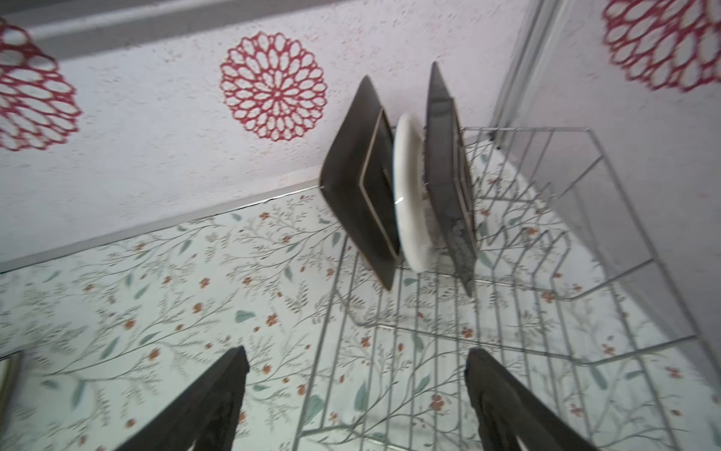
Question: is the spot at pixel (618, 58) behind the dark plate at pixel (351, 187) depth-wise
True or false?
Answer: true

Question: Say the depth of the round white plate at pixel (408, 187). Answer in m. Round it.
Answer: 0.26 meters

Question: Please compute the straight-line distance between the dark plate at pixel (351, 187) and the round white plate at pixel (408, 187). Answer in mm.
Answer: 63 millimeters

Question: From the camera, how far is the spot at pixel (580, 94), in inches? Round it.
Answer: 16 inches

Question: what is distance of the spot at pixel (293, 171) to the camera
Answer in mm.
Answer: 547 millimeters

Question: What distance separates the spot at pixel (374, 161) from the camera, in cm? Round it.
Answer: 28 centimeters

